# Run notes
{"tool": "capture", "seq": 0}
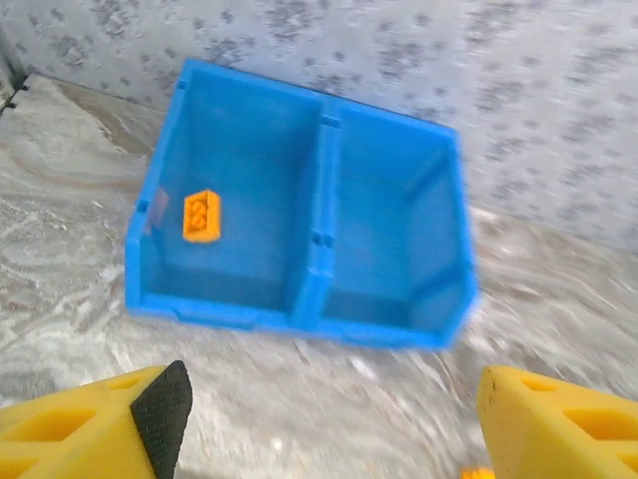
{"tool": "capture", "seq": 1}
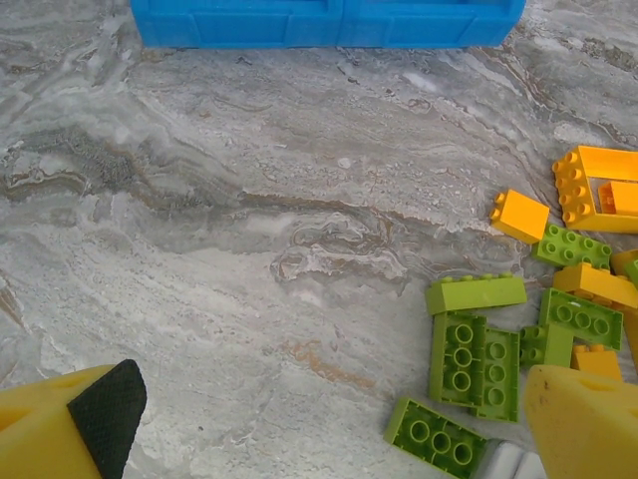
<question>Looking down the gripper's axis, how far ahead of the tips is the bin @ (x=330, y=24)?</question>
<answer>28.3 centimetres</answer>
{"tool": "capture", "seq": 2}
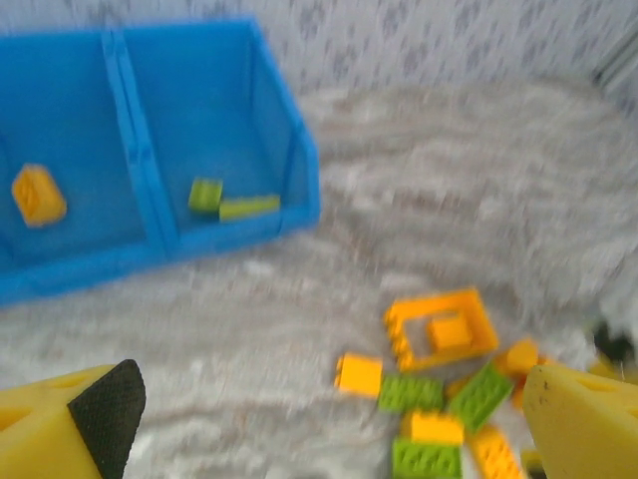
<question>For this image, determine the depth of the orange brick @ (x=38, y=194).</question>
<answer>37.9 centimetres</answer>
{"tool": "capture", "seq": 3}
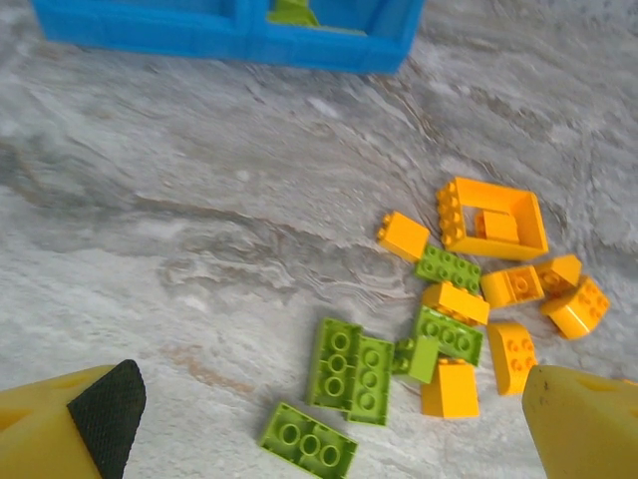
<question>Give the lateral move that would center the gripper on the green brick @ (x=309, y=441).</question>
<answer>left 1.3 centimetres</answer>
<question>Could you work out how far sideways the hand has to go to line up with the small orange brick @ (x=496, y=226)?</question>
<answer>right 16.6 centimetres</answer>
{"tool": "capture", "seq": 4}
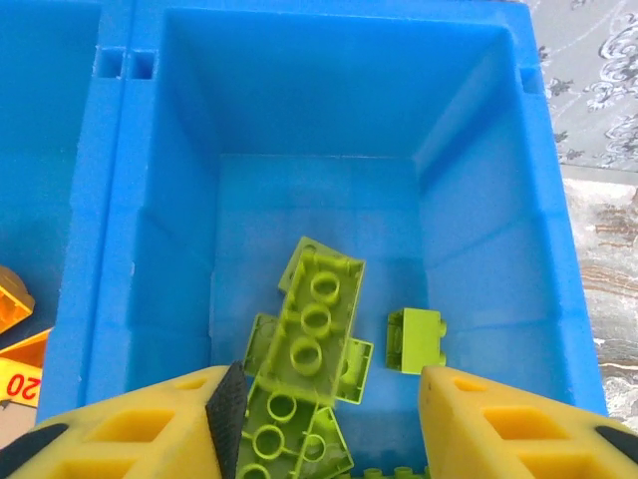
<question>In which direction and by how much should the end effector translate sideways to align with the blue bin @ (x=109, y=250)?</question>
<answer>left 6.5 centimetres</answer>
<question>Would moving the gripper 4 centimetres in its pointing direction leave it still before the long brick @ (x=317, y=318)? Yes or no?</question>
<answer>yes</answer>
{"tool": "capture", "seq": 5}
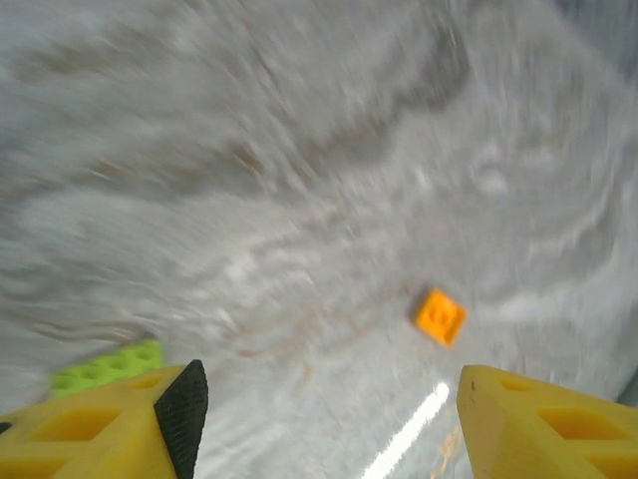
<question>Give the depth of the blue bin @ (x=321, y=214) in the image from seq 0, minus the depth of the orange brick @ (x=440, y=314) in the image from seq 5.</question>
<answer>4.8 centimetres</answer>
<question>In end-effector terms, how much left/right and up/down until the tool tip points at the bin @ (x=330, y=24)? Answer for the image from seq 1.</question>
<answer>right 0.1 centimetres; up 9.3 centimetres</answer>
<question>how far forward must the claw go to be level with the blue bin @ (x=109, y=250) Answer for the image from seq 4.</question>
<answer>3.4 centimetres</answer>
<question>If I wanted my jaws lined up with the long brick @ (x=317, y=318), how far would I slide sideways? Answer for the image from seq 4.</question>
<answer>left 0.5 centimetres</answer>
